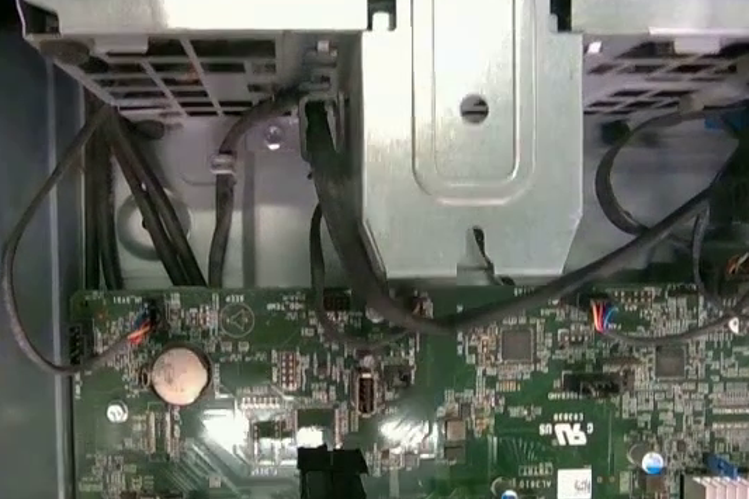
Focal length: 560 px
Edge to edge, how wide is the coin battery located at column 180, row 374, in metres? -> 0.021 m
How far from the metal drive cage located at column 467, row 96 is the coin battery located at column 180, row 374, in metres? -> 0.134 m
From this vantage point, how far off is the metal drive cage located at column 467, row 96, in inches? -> 4.7 in
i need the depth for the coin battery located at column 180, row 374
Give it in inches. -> 7.8 in
